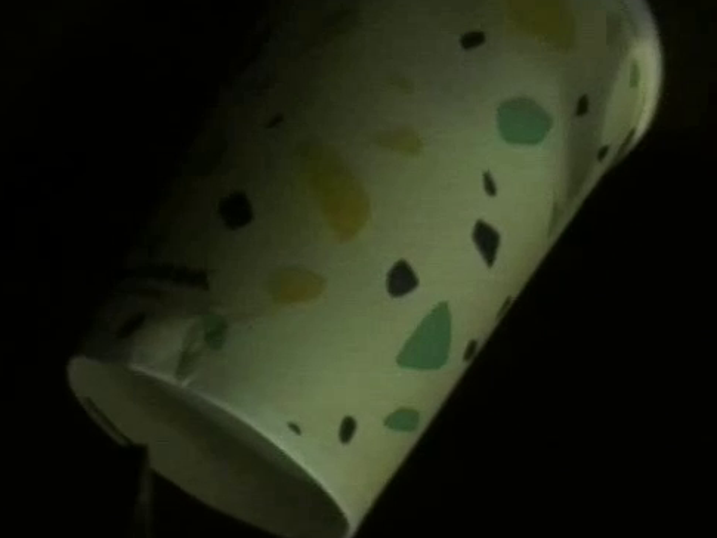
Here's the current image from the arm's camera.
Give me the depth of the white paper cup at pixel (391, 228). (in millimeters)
approximately 183 mm
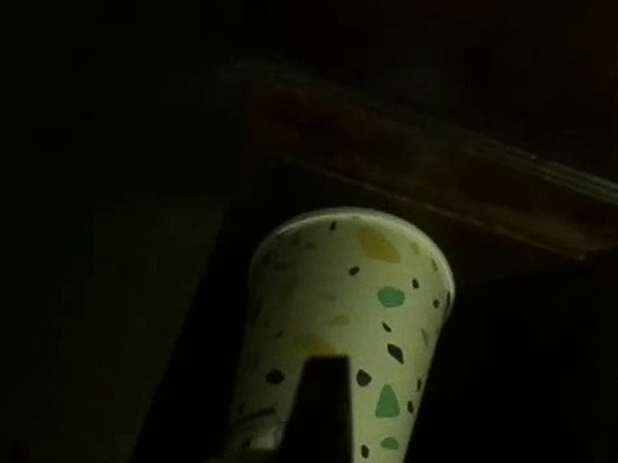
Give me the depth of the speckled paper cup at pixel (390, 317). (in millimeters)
approximately 348 mm
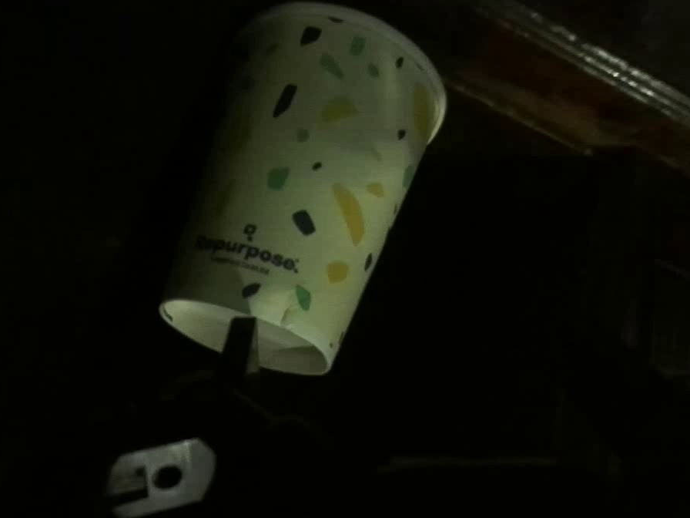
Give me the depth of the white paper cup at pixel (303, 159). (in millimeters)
approximately 172 mm
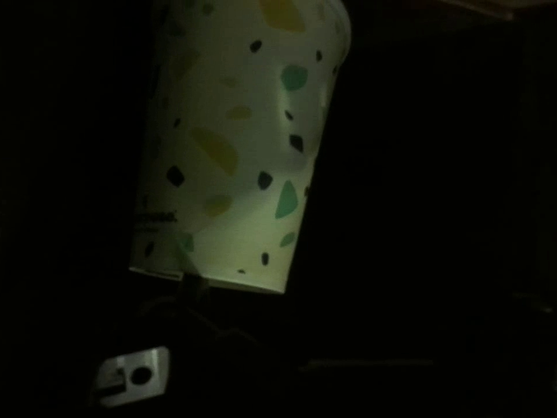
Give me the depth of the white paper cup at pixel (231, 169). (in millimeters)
approximately 142 mm
